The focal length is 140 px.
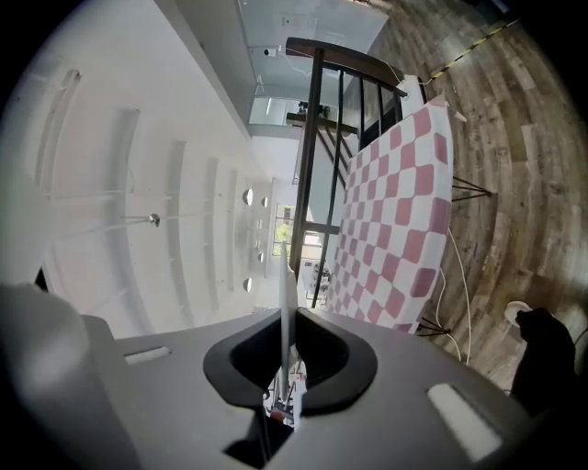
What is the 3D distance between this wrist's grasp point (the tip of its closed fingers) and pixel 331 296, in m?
0.835

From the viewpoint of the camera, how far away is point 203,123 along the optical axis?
1.830 meters

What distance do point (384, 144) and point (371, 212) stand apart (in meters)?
0.276

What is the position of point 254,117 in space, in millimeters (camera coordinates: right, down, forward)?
(-1120, -3295, 3053)

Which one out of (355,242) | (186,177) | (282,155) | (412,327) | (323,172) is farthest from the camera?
(282,155)

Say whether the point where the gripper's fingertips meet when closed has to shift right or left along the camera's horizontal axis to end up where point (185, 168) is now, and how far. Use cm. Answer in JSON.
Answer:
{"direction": "left", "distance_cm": 250.9}

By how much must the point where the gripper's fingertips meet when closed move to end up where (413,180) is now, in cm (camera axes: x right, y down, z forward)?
(34.1, -21.4, 19.8)

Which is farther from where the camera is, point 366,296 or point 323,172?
point 323,172

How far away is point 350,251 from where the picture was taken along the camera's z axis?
0.671m

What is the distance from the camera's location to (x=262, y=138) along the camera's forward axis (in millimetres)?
2937

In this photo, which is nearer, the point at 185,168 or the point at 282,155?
the point at 185,168

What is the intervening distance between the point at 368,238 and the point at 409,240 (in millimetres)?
205

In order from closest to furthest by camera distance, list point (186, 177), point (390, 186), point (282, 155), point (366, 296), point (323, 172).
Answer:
1. point (390, 186)
2. point (366, 296)
3. point (323, 172)
4. point (186, 177)
5. point (282, 155)

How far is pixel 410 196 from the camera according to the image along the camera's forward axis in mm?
322

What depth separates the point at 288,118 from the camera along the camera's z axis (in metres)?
1.903

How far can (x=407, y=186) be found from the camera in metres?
0.331

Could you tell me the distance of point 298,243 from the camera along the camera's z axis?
91.3cm

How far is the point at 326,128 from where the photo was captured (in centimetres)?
203.6

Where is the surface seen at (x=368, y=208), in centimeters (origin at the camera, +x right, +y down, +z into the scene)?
(31.2, -12.2, 54.1)

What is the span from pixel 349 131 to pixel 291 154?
6.876ft

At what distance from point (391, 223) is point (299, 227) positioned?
0.570 metres

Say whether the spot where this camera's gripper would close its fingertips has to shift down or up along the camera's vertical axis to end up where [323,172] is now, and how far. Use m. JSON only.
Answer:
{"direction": "up", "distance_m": 1.190}

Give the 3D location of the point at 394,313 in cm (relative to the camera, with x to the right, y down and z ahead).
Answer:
(29.3, 22.3, 32.7)

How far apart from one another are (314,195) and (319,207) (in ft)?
0.720

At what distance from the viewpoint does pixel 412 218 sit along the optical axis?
312 mm

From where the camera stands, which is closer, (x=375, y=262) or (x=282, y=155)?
(x=375, y=262)

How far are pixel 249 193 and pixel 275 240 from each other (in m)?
2.762
